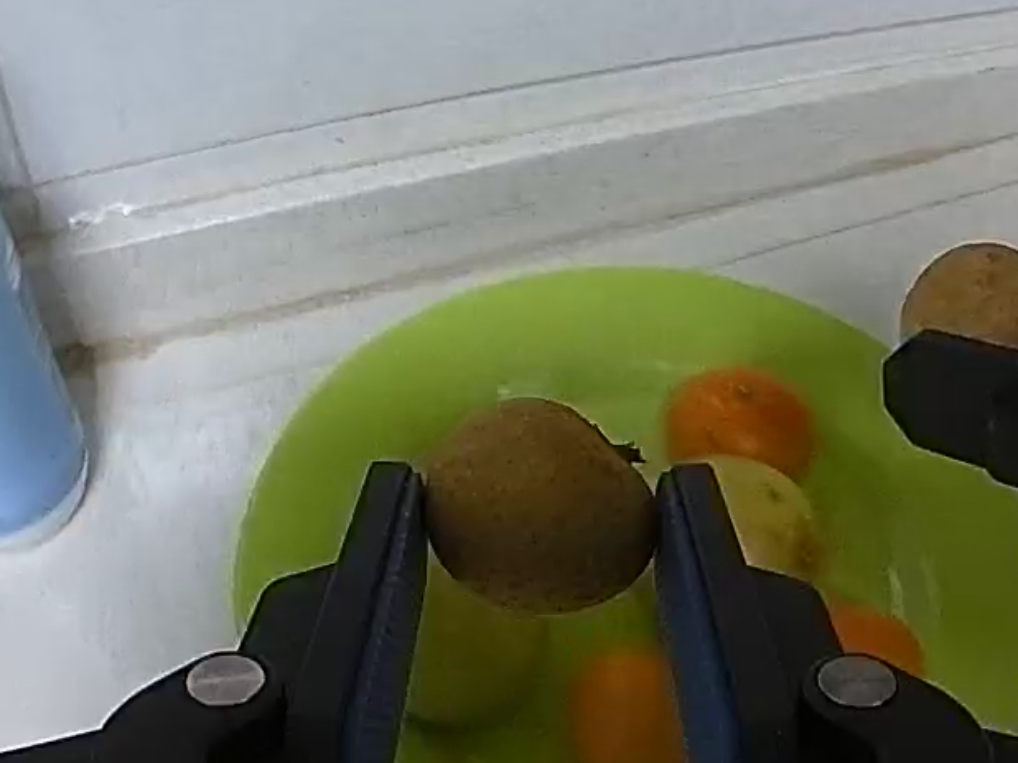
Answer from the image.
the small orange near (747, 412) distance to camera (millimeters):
271
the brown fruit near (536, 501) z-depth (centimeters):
11.0
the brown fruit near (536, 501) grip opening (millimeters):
27
